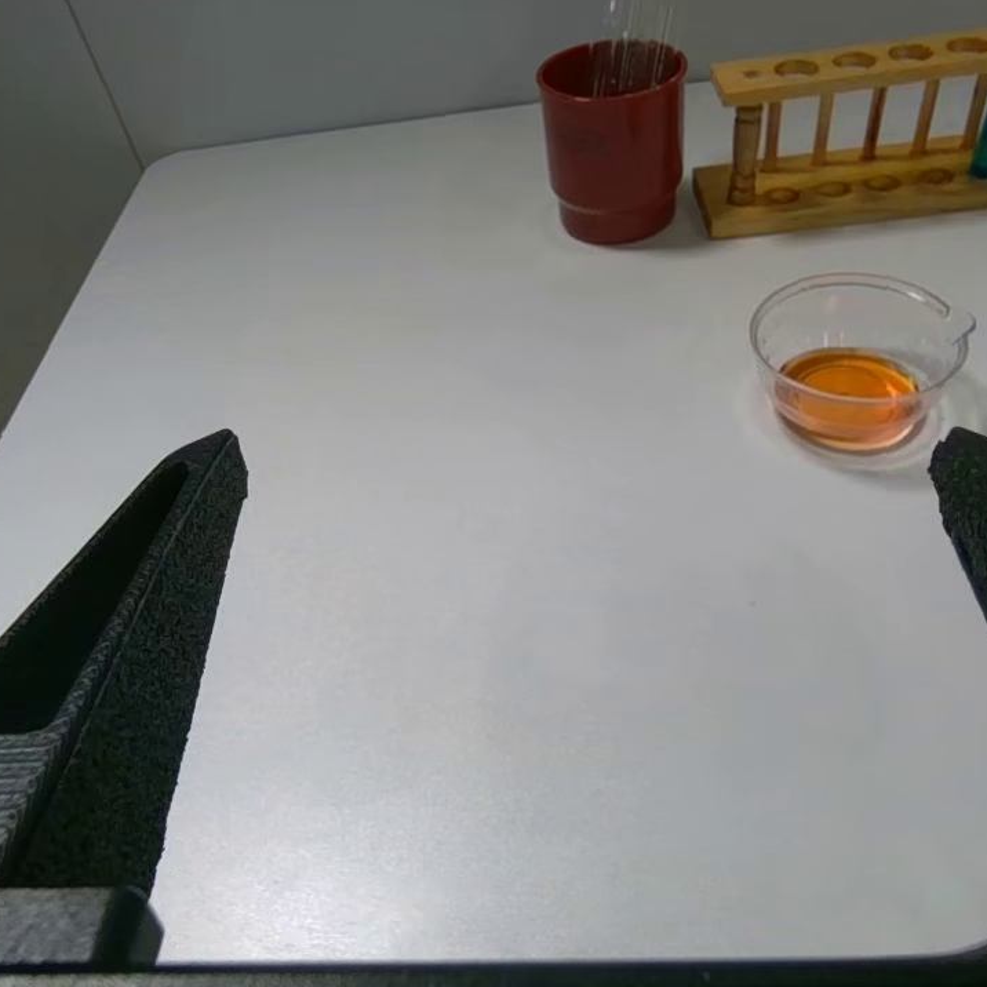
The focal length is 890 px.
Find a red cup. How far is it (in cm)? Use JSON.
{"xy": [616, 130], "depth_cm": 46.3}
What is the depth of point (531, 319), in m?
0.47
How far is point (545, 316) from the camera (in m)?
0.47
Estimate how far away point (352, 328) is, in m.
0.49
